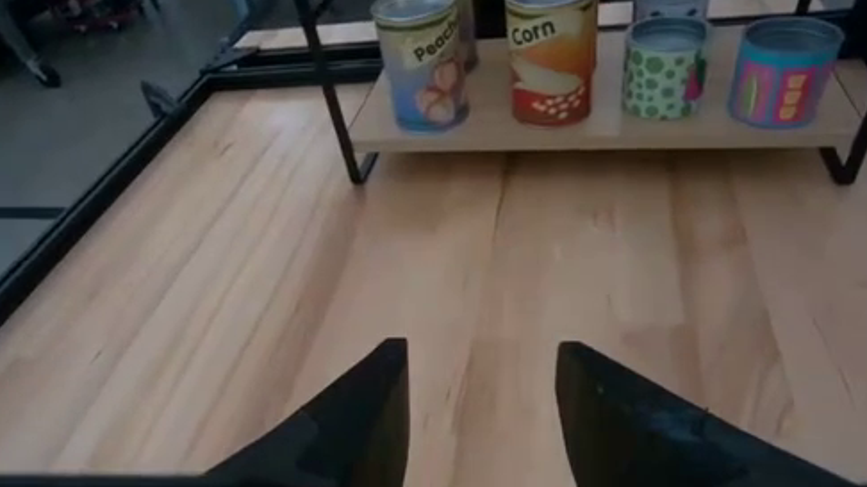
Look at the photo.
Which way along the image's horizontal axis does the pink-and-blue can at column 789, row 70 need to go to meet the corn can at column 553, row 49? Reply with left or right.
left
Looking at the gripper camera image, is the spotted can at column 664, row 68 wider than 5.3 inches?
No.
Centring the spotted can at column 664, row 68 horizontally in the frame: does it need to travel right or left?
left
